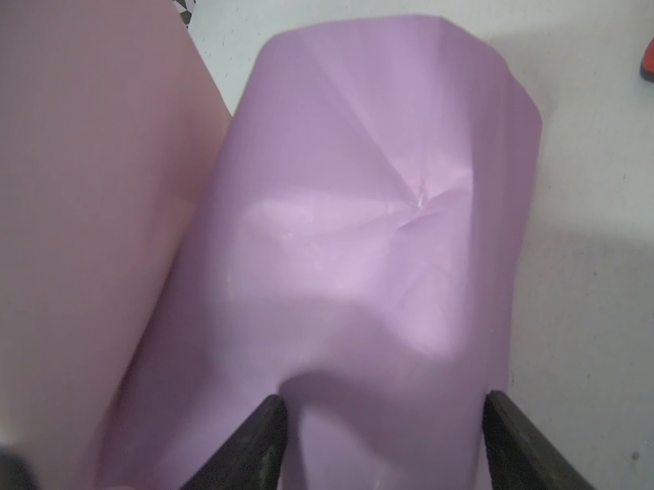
Estimate the true distance between pixel (x=539, y=331) and pixel (x=169, y=295). [centimetres] Leave out the unit.
Answer: 14.8
Would you say pixel (x=299, y=158) is behind pixel (x=539, y=331), depth-wise, from the camera's view? Answer yes or no.
Answer: no
distance camera pixel (x=499, y=459)
[centimetres] Leave out the unit.
Answer: 7.2
Between pixel (x=455, y=274) and pixel (x=586, y=297), what's closest to the camera?
Answer: pixel (x=455, y=274)
What's the camera's distance to pixel (x=332, y=390)? [centimetres] Leave out the unit.
Answer: 8.5
